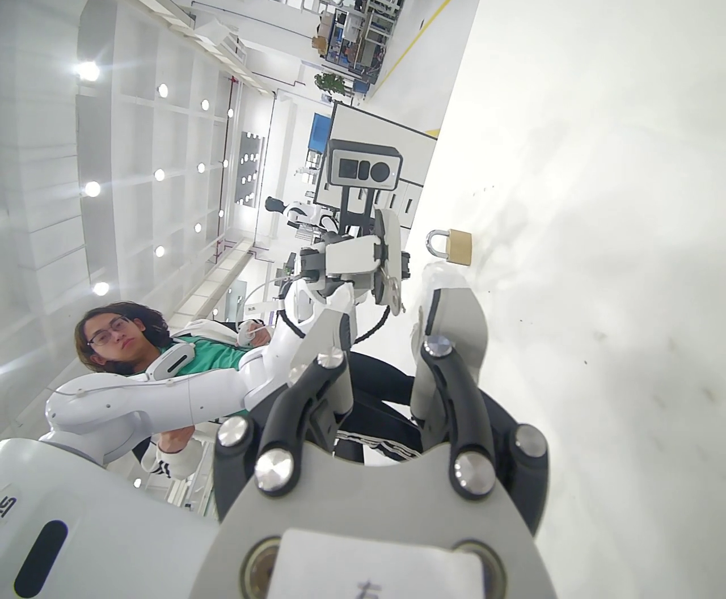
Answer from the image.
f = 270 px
Which sits closer to the camera, the point at (613, 359) or the point at (192, 202), in this frame?
The point at (613, 359)
Which sits closer to the camera, the point at (596, 268) or the point at (306, 414), in this frame?
The point at (306, 414)
Which sits closer to the camera, the point at (636, 533) or the point at (418, 101), in this frame?
The point at (636, 533)
How far does the camera sit from the point at (617, 123)?
About 7.3 in
How much is the distance from the point at (617, 123) to the point at (418, 101)?
About 128.6 in
